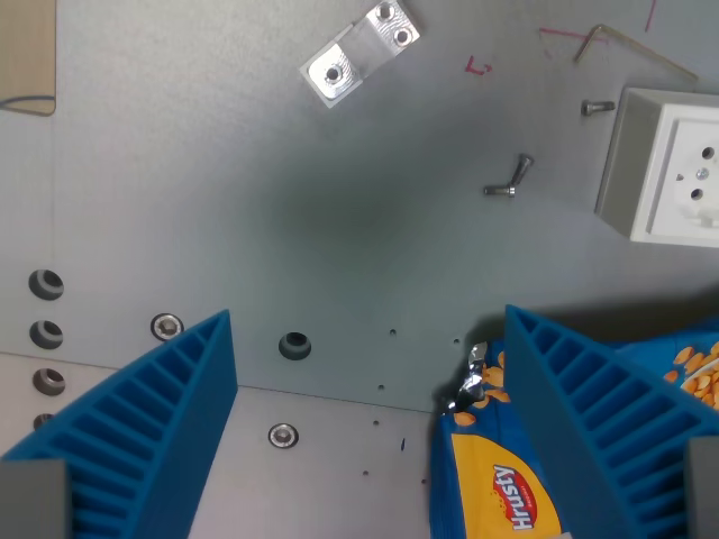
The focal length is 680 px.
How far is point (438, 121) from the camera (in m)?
0.300
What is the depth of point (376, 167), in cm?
30.7
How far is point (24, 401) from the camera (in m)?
0.354
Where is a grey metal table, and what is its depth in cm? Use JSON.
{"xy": [360, 225], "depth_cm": 31.8}
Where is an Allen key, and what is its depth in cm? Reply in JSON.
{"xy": [636, 44], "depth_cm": 28.9}
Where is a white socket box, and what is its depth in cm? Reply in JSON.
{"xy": [669, 168], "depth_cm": 26.9}
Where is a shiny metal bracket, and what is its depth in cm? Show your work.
Location: (360, 51)
Edges: (343, 30), (375, 70)
Apparent size = sqrt((375 - 343)^2 + (70 - 30)^2) = 51 px
Physical size: about 2.0 cm
Distance = focal length * physical size / apparent size = 680 * 2.0 / 51 = 26.7 cm
